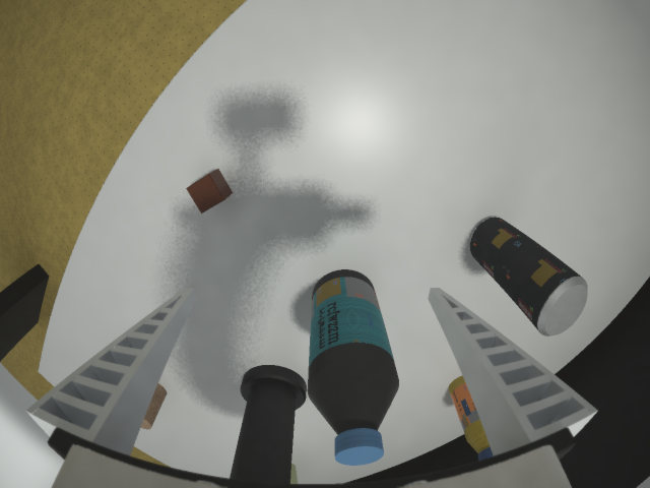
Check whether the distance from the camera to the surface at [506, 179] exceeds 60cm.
nope
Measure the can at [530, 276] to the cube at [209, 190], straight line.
26.8cm
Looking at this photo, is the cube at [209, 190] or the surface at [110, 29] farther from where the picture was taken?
the surface at [110, 29]
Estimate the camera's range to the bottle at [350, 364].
17.8cm
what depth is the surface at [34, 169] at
99.6cm
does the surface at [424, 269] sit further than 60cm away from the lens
nope
